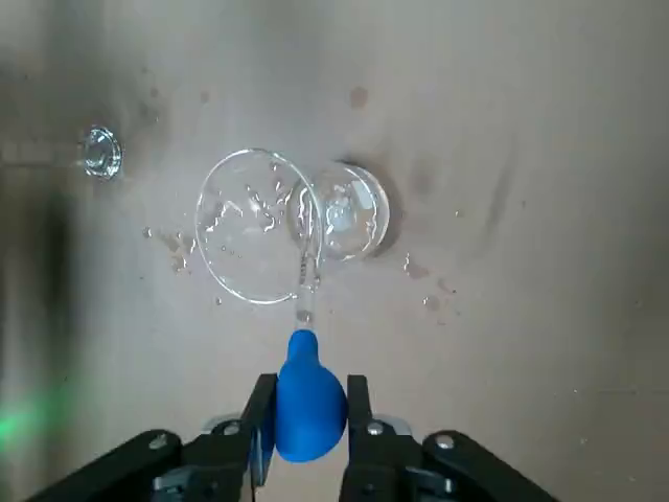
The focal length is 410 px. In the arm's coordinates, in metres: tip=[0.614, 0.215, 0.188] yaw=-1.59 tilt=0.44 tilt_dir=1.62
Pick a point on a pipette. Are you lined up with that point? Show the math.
Pipette: pixel (309, 404)
Where the gripper would land: (425, 290)
Gap right in the image ≈ 0.010 m (measured in the arm's xy plane; from this camera angle, the point appears left of the landing spot)
Gap up in the image ≈ 0.008 m (measured in the arm's xy plane; from this camera angle, the point appears below the landing spot)
Image right, in the arm's axes = (cos(yaw), sin(yaw)) = (cos(-1.59), sin(-1.59)) = (-0.019, -1.000)
Image up, in the arm's axes = (-sin(yaw), cos(yaw)) = (1.000, -0.019)
Move = gap right * image right + gap up * image up = 0.010 * (-0.019, -1.000) + 0.008 * (1.000, -0.019) = (0.008, -0.010) m
Target = tip + move = (0.614, 0.215) + (0.008, -0.010) = (0.622, 0.205) m
Distance to move = sqrt(0.008^2 + (-0.010)^2) = 0.013 m
Lined up (within 0.02 m)? 0.013 < 0.02, so yes
